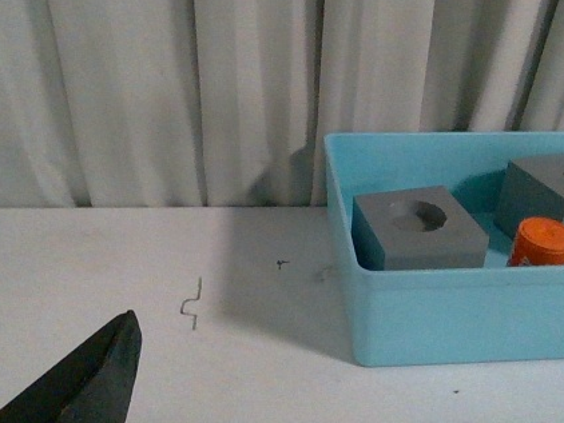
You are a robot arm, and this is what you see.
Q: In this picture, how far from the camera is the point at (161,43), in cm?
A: 51.8 cm
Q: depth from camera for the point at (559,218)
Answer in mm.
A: 493 mm
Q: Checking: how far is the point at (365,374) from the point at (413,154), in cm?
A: 25.4 cm
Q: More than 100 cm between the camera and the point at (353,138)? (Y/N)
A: N
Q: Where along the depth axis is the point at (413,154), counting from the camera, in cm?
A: 57.2 cm
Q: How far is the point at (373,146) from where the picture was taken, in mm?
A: 565 mm
